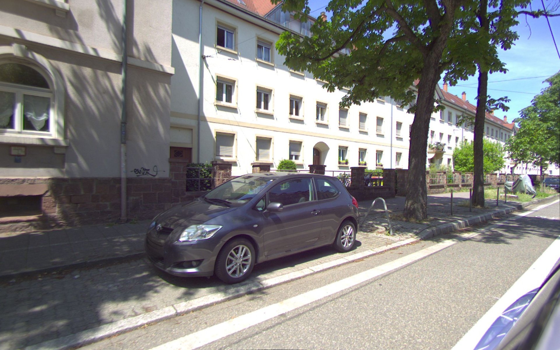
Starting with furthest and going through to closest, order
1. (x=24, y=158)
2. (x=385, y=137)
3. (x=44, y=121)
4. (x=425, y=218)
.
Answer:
(x=385, y=137) → (x=425, y=218) → (x=44, y=121) → (x=24, y=158)

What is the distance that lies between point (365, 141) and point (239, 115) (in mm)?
12841

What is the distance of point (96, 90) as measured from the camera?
7.09 meters

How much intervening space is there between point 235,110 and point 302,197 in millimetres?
12332

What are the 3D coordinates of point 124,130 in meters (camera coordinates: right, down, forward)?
(-3.86, -1.02, 7.38)

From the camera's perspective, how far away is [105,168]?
7.22 metres

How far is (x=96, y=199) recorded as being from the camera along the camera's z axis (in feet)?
23.0

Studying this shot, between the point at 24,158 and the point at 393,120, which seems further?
the point at 393,120

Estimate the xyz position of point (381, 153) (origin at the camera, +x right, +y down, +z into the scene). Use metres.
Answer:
(9.88, -1.60, 27.10)

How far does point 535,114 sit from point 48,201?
32.1 m

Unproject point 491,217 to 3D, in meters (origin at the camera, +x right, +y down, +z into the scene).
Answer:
(8.04, 1.65, 10.85)

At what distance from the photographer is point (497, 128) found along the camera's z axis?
5150 centimetres

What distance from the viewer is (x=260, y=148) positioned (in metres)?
18.0

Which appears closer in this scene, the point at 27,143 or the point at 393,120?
the point at 27,143

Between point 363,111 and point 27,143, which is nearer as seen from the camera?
point 27,143

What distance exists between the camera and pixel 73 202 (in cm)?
674

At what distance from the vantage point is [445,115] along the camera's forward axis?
119 feet

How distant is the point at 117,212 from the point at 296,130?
14.1 meters

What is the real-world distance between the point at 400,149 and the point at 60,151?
2830 cm

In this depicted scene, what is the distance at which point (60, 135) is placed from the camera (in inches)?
260

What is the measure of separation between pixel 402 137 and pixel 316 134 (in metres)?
12.8

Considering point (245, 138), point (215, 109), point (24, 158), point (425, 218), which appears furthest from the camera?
point (245, 138)

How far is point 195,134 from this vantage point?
1499 cm
